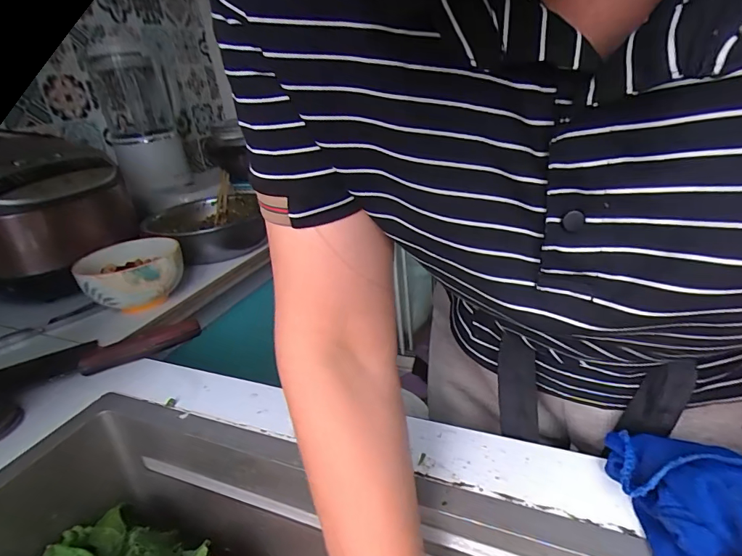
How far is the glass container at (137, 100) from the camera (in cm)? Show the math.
Opposite edges: (117, 51), (142, 137)
Physical span: about 20.2 cm
Apparent span = sqrt((142 - 117)^2 + (137 - 51)^2) = 90 px
Focal length: about 440 px
Depth = focal length * physical span / apparent span = 440 * 20.2 / 90 = 98.8 cm
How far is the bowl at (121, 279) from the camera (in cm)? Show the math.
Opposite edges: (80, 288), (182, 255)
Physical span: about 15.8 cm
Apparent span = sqrt((182 - 80)^2 + (288 - 255)^2) = 107 px
Depth = focal length * physical span / apparent span = 440 * 15.8 / 107 = 65.0 cm
